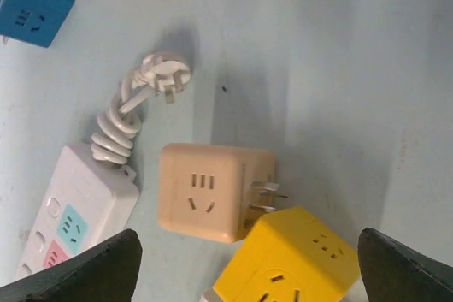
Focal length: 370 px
If someone pokes the right side of the blue cube at <20, 11> from the camera's perspective, does it slide farther or closer with respect to the beige cube plug at <217, 192>?
Answer:
farther
Suppose the robot wants the blue cube at <20, 11> to leave its view as fast as possible. Should it rotate the camera left or right?
Answer:
right
If the screen darkens row by row starting at the top, which of the blue cube at <20, 11> or the beige cube plug at <217, 192> goes dark first?
Answer:
the blue cube
Turn the image a quarter turn anticlockwise: which of the blue cube at <20, 11> or the beige cube plug at <217, 192> is then nearer the left-hand edge?
Answer:
the blue cube
